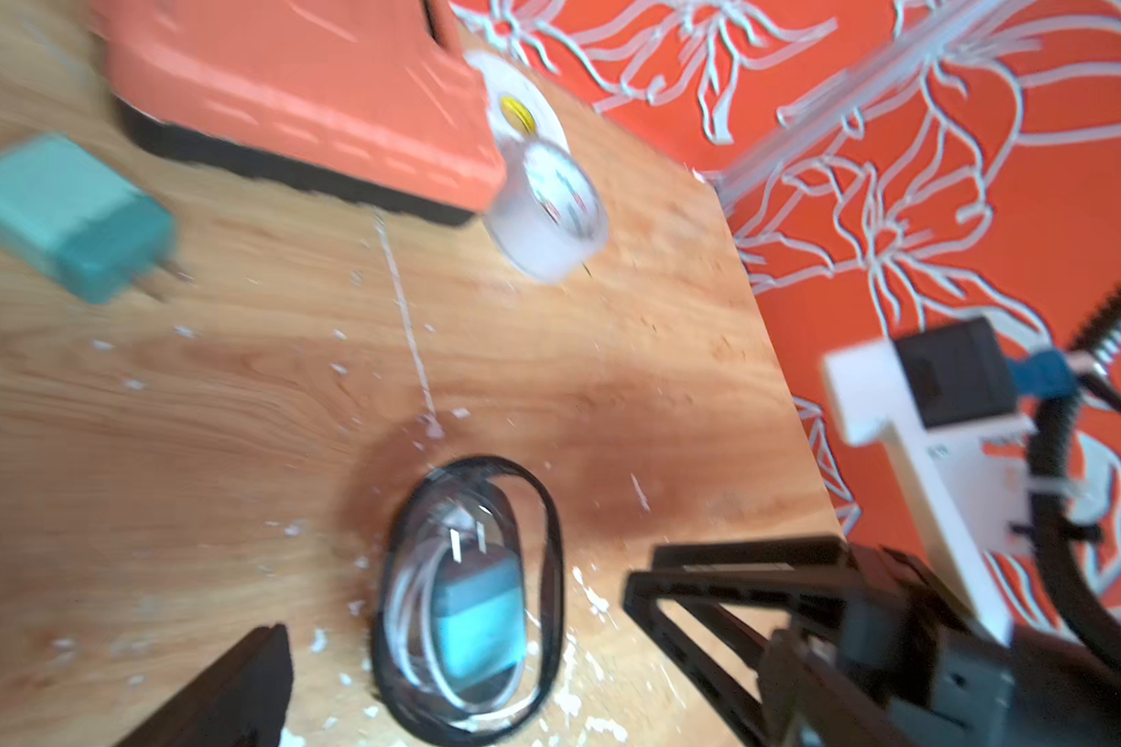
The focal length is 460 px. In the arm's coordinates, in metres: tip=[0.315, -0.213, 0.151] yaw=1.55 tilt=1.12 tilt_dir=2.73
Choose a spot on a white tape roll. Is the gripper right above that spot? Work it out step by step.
White tape roll: pixel (548, 226)
Where the gripper would land: (327, 662)
Error right in the image ≈ 0.082 m
Error up in the image ≈ 0.250 m
Image right, in the arm's axes = (cos(yaw), sin(yaw)) = (cos(1.55), sin(1.55)) = (0.021, 1.000)
Image up, in the arm's axes = (-sin(yaw), cos(yaw)) = (-1.000, 0.021)
Move = error right · image right + error up · image up = 0.082 · (0.021, 1.000) + 0.250 · (-1.000, 0.021) = (-0.248, 0.087) m
Target = tip + move = (0.315, -0.213) + (-0.248, 0.087) = (0.067, -0.126) m
Distance to move = √((-0.248)² + 0.087²) = 0.263 m
Lined up (within 0.02 m)? 0.263 ≥ 0.02, so no
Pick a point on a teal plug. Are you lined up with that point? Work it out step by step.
Teal plug: pixel (45, 198)
Where the gripper would land: (327, 662)
Error right in the image ≈ -0.134 m
Error up in the image ≈ 0.132 m
Image right, in the arm's axes = (cos(yaw), sin(yaw)) = (cos(1.55), sin(1.55)) = (0.021, 1.000)
Image up, in the arm's axes = (-sin(yaw), cos(yaw)) = (-1.000, 0.021)
Move = error right · image right + error up · image up = -0.134 · (0.021, 1.000) + 0.132 · (-1.000, 0.021) = (-0.135, -0.131) m
Target = tip + move = (0.315, -0.213) + (-0.135, -0.131) = (0.180, -0.344) m
Distance to move = √((-0.135)² + (-0.131)²) = 0.188 m
Lined up (within 0.02 m)? 0.188 ≥ 0.02, so no
